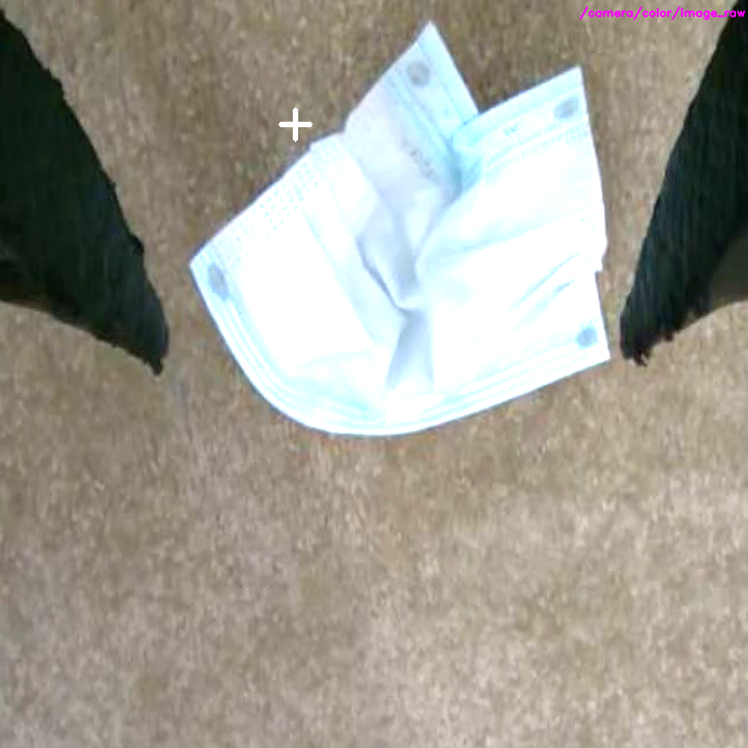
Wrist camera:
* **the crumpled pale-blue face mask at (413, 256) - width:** 12.1 centimetres
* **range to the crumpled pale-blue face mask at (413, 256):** 17.7 centimetres
